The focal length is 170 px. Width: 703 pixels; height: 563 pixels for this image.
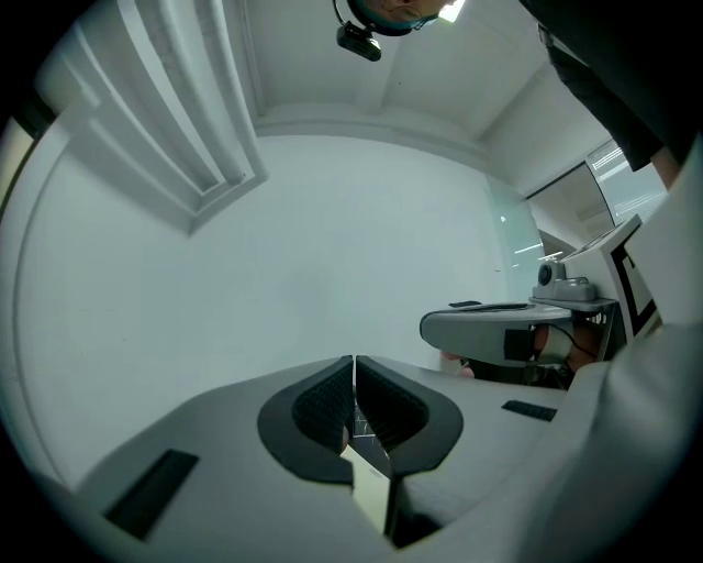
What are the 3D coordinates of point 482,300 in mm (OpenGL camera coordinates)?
(985, -146, -1044)

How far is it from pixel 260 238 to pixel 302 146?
2.849 feet

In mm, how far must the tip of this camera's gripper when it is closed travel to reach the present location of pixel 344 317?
823

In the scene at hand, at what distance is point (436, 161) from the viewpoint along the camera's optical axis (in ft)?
4.076

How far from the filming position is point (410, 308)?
97.0cm

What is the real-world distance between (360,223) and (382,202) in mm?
240

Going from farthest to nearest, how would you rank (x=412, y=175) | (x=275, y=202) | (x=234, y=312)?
(x=412, y=175)
(x=275, y=202)
(x=234, y=312)

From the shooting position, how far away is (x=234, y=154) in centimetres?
82.9

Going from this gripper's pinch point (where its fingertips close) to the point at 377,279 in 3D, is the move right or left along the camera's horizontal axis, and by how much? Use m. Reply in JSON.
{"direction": "right", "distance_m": 0.150}

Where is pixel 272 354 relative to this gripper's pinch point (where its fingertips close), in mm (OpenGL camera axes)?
(-441, -357, -723)

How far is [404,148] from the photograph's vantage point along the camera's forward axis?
4.015 ft

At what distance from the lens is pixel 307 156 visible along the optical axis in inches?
43.24

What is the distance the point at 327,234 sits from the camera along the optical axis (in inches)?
39.19

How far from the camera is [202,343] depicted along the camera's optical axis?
787mm

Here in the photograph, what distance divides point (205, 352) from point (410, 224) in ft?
5.132

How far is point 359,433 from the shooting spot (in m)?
0.472

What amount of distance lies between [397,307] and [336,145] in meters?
1.353

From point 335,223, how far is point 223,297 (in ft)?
2.732

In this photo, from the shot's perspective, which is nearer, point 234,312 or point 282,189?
point 234,312

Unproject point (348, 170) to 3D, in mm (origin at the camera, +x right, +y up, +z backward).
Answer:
(-15, 822, -1103)

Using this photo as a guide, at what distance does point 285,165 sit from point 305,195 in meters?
0.360

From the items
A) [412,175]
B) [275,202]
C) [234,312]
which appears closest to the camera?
[234,312]

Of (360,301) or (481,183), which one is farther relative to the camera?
(481,183)

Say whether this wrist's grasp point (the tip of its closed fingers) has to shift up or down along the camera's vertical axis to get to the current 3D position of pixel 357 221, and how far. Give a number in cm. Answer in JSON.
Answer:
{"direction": "up", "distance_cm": 43.8}

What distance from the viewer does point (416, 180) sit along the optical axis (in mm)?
1155

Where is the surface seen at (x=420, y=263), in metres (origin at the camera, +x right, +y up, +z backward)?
(0.451, 0.116, -1.029)

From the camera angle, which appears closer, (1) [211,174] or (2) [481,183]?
(1) [211,174]
